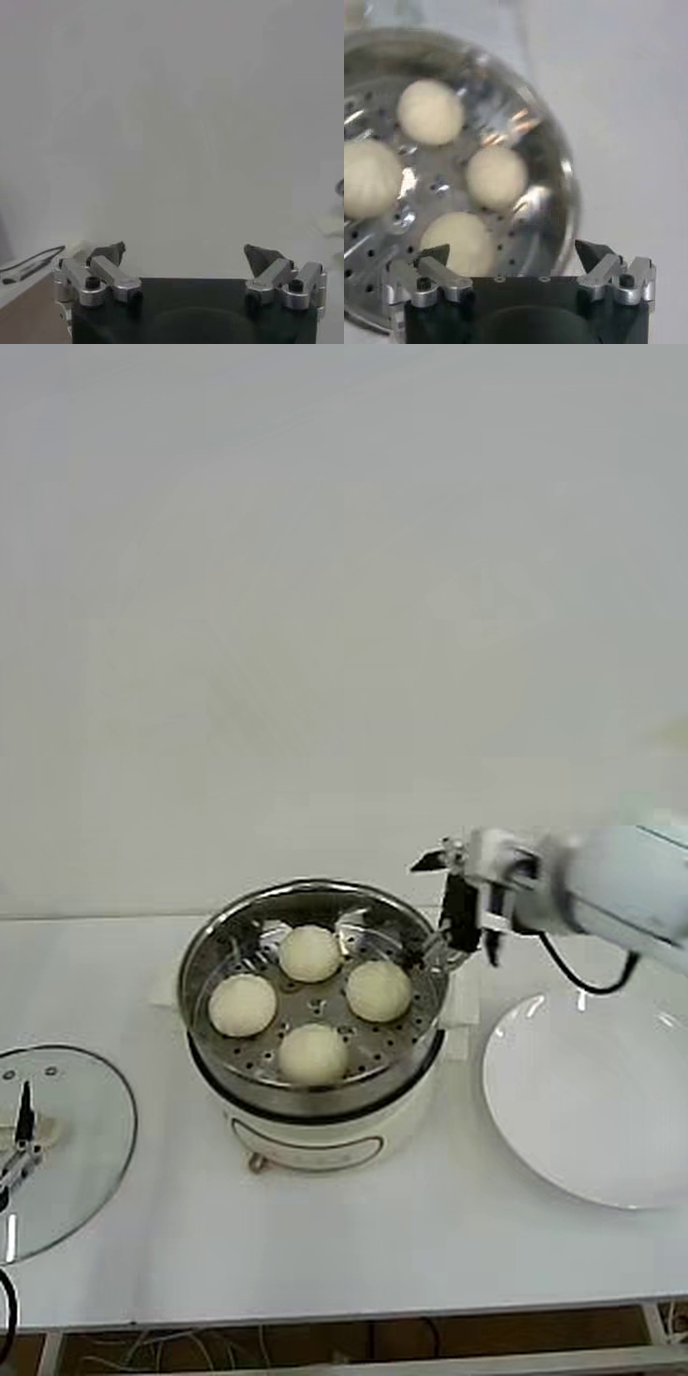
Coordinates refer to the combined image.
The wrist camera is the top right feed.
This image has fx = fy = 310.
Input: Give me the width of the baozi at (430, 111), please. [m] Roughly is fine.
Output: 0.07 metres
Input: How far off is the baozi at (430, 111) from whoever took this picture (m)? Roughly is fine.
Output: 0.33 metres
